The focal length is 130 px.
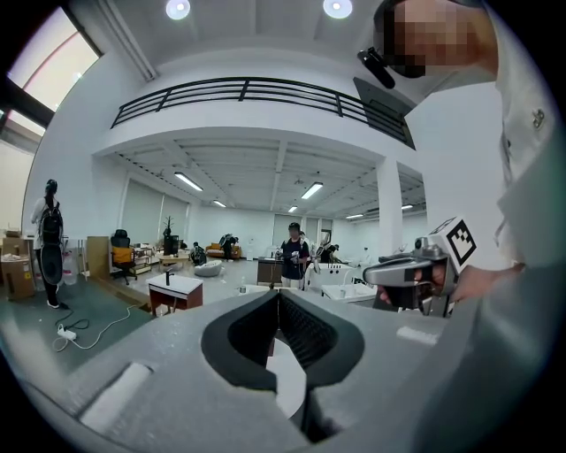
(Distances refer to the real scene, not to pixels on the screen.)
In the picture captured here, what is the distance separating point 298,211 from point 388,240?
13.440 ft

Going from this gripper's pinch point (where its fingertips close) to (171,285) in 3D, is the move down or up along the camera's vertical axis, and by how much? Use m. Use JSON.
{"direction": "down", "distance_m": 0.668}

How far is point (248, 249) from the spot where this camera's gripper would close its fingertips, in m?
5.575

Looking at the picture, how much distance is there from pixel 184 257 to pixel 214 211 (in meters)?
2.352

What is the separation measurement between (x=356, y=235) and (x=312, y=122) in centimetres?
493.9

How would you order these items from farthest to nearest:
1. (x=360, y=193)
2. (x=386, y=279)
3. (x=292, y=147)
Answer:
1. (x=360, y=193)
2. (x=292, y=147)
3. (x=386, y=279)

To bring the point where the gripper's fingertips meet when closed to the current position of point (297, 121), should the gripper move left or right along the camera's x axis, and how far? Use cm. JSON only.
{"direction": "right", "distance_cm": 21.1}

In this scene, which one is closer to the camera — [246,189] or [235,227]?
[246,189]

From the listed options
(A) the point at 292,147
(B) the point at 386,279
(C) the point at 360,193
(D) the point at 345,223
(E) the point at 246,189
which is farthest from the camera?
(D) the point at 345,223

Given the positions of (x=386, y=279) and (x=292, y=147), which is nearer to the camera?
(x=386, y=279)

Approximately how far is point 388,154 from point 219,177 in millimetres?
3873

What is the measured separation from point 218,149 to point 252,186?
1.903 meters

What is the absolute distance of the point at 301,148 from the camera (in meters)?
2.086

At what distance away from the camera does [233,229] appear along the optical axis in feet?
17.947

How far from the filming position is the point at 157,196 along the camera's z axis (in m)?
3.640

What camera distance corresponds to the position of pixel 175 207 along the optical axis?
469.7cm

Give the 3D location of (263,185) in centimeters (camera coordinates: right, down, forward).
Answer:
(-49.1, -118.7, 395.5)

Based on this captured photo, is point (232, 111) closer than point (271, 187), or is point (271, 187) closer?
point (232, 111)

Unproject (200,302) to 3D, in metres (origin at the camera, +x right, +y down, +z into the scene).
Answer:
(-1.073, 1.050, 1.494)

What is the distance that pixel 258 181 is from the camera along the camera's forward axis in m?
3.709

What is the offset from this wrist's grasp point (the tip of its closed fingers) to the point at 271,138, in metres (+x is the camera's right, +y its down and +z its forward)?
(-0.114, -1.173, 1.454)

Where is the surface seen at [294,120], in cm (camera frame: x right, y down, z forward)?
(17.5, -129.8, 142.4)

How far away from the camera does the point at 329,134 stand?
145.6 centimetres

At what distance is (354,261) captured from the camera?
16.330ft

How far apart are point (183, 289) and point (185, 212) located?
5.454 m

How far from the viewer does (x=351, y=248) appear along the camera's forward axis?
5.047 metres

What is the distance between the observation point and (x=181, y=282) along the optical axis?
1.379 meters
